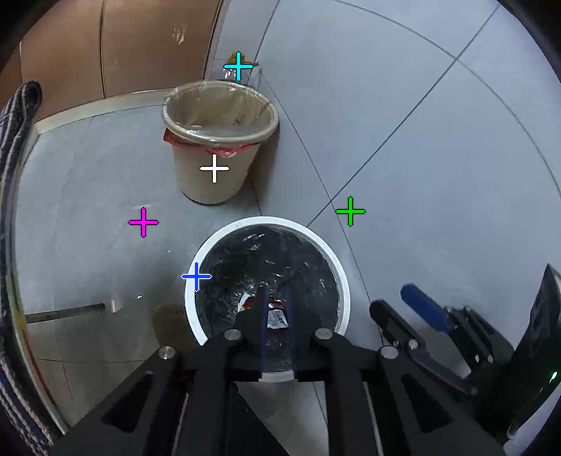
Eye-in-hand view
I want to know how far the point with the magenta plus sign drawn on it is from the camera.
52.3 cm.

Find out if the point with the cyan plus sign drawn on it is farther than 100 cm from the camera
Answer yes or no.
No.

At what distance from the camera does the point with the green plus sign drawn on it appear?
32.0 cm.

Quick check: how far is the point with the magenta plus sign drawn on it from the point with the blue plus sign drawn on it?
38.4 cm.

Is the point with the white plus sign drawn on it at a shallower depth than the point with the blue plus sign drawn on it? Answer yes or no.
No.

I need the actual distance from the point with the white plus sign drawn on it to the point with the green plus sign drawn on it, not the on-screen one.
31.7 cm.

